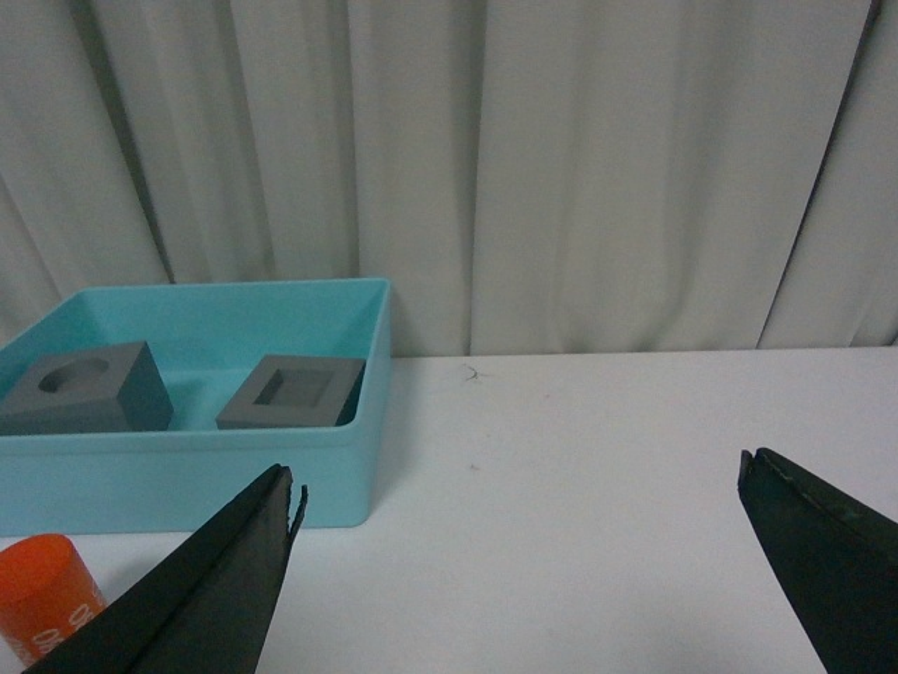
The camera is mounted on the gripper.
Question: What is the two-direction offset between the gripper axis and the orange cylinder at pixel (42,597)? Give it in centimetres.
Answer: Left by 22.3 centimetres, down by 19.3 centimetres.

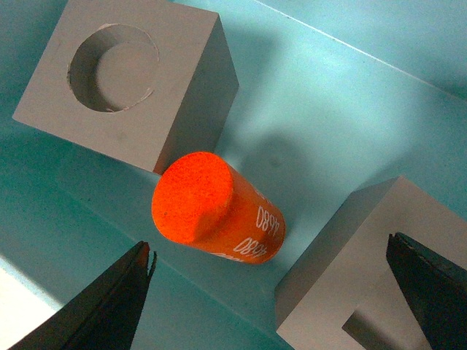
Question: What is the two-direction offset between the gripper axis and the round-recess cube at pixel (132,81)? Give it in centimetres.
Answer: Left by 6.6 centimetres, up by 3.5 centimetres.

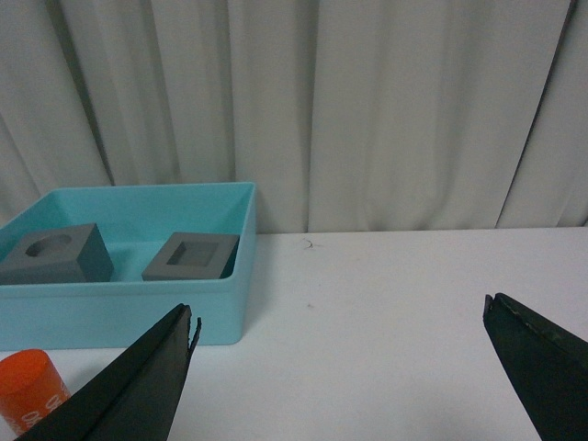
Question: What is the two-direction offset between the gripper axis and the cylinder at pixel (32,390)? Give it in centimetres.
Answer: Left by 22.2 centimetres, down by 19.5 centimetres.

